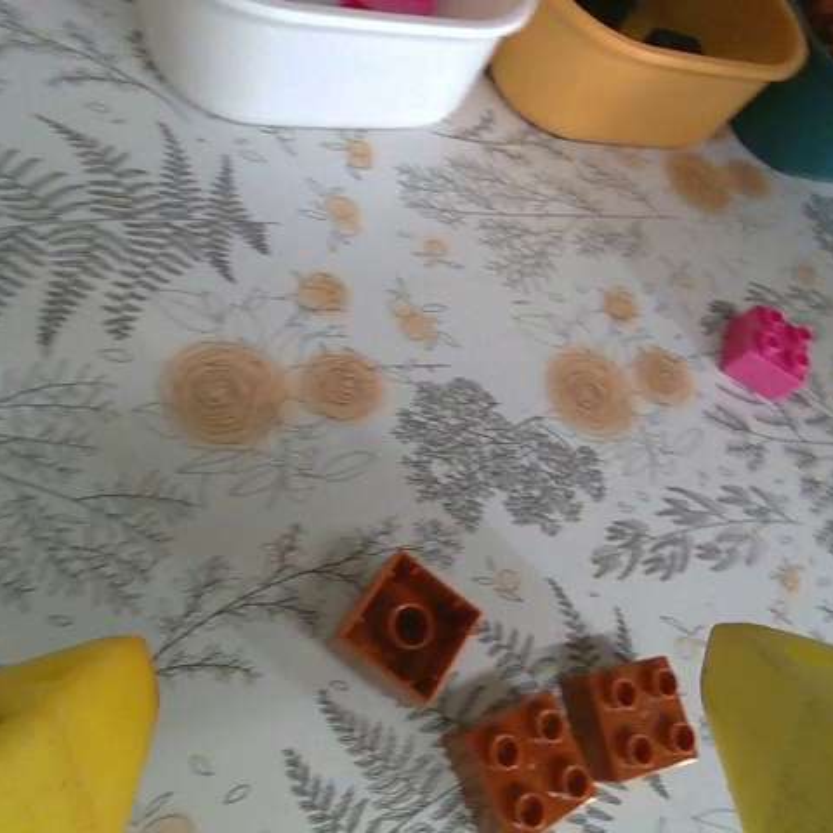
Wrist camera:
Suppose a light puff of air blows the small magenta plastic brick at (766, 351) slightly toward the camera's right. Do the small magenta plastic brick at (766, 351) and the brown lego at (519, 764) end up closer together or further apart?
further apart
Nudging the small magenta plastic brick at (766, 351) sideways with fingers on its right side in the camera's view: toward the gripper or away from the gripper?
toward the gripper
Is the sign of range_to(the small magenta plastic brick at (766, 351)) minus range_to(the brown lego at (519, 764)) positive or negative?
positive
